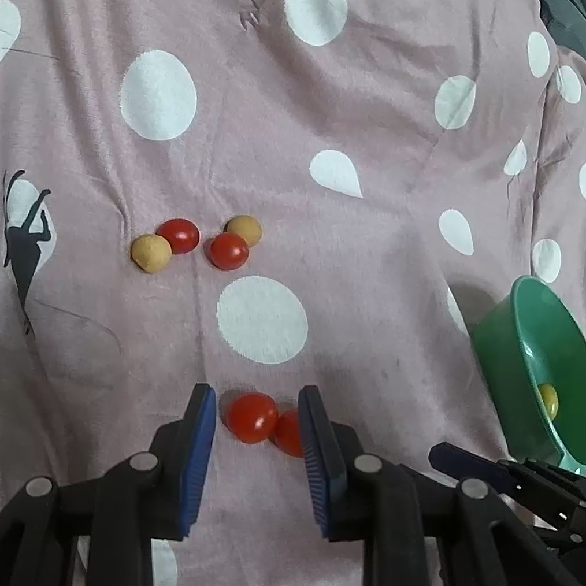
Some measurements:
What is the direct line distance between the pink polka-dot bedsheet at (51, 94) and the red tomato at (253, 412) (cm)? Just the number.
24.8
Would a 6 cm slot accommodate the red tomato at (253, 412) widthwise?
yes
